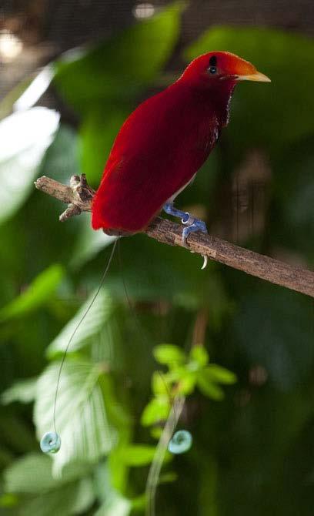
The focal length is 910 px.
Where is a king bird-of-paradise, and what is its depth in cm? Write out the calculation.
Pixel: (168, 145)
Edge pixels: (105, 232), (233, 55)
Size in pixels = √((233 - 105)² + (232 - 55)²) = 218 px
Actual size ≈ 14.0 cm
Distance = focal length · actual size / size in pixels = 910 · 14.0 / 218 = 58.4 cm
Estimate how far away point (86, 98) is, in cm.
86.8
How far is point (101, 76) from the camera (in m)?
0.862
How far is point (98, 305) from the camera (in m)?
0.872
